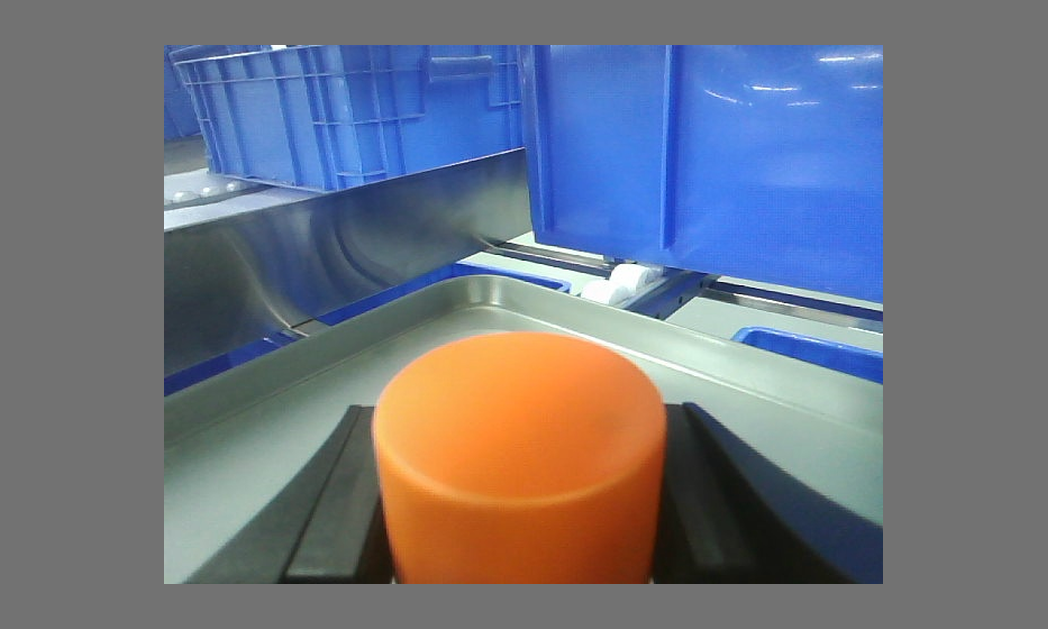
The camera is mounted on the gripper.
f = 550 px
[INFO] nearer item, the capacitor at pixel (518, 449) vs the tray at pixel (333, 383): capacitor
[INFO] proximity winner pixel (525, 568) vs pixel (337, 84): pixel (525, 568)
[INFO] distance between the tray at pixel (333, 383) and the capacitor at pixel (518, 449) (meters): 0.22
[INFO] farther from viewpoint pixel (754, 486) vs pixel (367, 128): pixel (367, 128)
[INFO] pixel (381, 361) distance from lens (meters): 0.29
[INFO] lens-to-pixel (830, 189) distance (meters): 0.32
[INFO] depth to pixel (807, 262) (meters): 0.35
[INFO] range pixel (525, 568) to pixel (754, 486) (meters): 0.03
